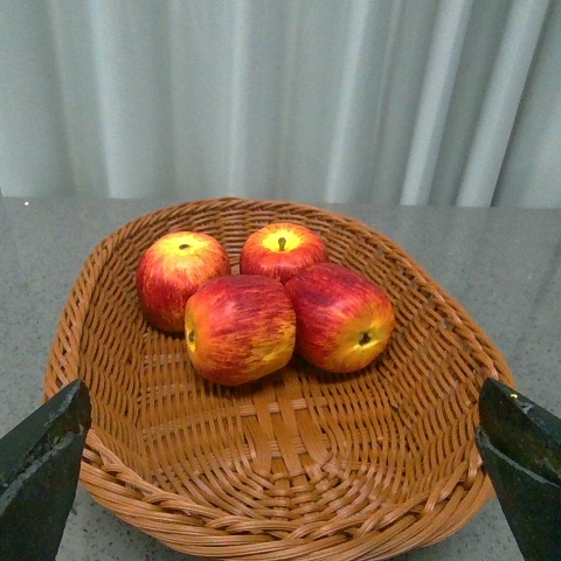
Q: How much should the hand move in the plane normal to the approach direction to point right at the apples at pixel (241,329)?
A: 0.5 centimetres to the left, 8.3 centimetres down.
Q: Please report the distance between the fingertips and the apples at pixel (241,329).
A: 16.2 centimetres.
